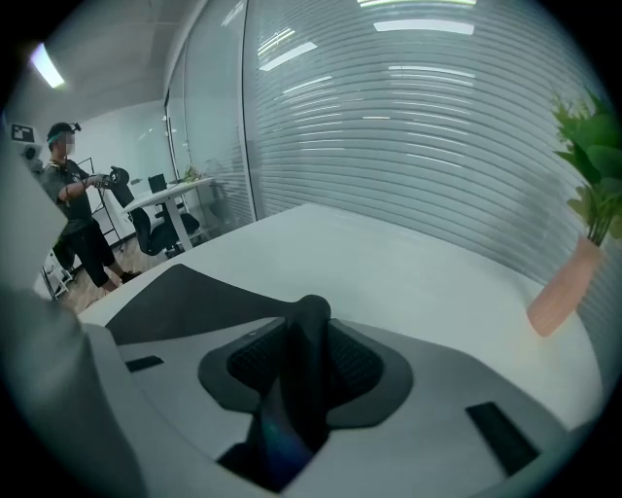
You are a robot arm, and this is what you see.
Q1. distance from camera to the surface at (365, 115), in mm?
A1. Roughly 244 millimeters.

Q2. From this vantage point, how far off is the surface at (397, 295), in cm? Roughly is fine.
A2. The camera is 14 centimeters from the surface at (397, 295).

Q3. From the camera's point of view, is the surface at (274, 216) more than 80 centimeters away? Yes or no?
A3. no

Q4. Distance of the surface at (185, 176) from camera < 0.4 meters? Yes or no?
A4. no

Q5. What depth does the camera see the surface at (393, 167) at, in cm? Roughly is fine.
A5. Around 27 centimeters.

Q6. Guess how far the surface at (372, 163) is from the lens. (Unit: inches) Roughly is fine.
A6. I'd say 11 inches.

